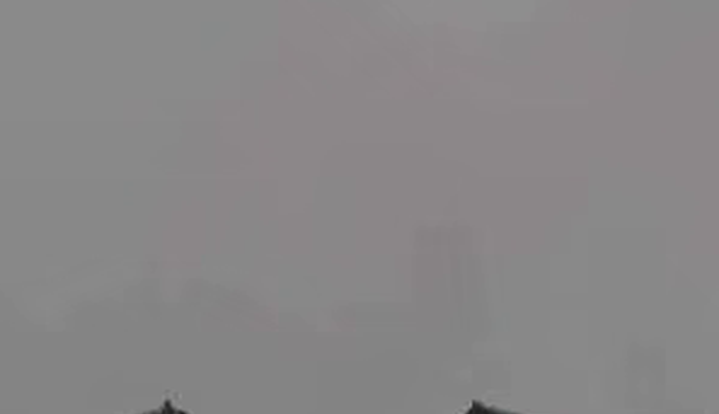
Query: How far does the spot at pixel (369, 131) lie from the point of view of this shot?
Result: 0.613 m.
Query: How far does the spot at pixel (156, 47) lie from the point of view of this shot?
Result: 0.574 m.
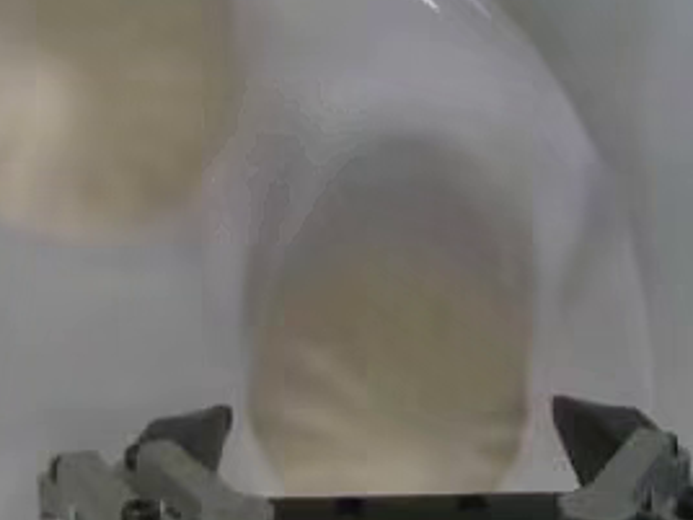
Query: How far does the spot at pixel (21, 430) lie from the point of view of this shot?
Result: 0.241 m.
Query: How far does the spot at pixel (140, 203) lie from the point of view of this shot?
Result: 0.228 m.
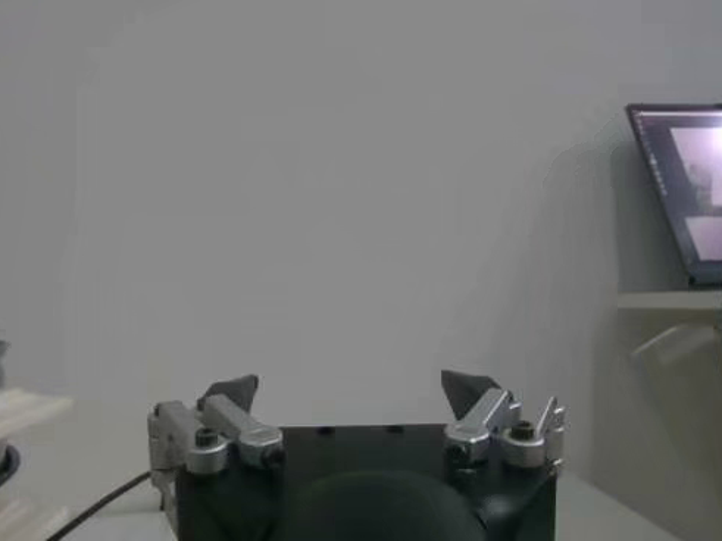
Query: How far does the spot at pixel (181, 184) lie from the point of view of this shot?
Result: 0.567 m.
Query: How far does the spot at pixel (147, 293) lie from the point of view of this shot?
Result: 0.560 m.
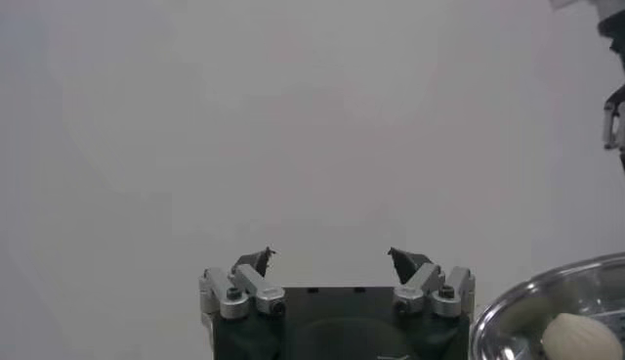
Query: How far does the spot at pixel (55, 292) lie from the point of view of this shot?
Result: 0.553 m.
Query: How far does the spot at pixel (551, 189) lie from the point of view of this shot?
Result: 0.661 m.
